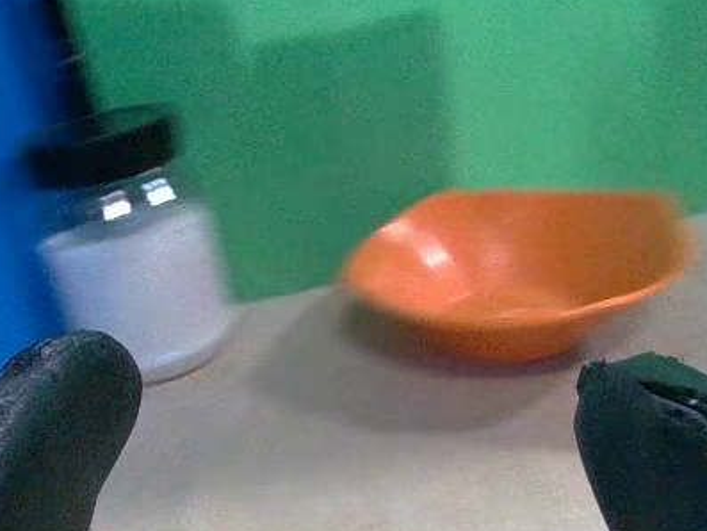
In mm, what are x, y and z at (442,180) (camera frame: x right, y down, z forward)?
(60, -57, 516)

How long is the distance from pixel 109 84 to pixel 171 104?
0.04m

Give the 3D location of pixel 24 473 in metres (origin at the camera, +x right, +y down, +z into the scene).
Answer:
(-0.031, 0.020, 0.065)

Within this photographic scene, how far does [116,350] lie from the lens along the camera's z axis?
0.09m

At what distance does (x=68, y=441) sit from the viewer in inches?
2.97

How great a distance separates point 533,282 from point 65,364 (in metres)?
0.42

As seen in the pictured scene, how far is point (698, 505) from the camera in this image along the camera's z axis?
0.07m

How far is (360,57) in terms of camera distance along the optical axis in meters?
0.48

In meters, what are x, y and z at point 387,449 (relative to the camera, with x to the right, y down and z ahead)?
(0.016, 0.088, 0.346)

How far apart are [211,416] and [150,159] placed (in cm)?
14.7

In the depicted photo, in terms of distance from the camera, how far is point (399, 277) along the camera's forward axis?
45.9cm

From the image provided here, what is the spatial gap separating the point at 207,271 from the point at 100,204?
3.33 inches

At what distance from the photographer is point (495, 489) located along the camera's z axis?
1.022 ft

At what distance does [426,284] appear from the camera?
18.46 inches

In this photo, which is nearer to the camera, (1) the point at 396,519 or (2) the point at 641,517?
(2) the point at 641,517

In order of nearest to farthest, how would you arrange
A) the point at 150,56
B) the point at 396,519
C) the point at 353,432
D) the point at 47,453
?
the point at 47,453
the point at 396,519
the point at 353,432
the point at 150,56

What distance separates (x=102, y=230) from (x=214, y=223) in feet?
0.36

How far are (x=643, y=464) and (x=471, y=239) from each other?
41.2 centimetres

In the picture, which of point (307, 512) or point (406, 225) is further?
point (406, 225)

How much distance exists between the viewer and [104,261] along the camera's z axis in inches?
15.85

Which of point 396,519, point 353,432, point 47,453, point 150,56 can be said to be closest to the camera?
point 47,453

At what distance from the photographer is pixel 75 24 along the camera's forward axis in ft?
1.45

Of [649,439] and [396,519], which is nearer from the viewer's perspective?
[649,439]
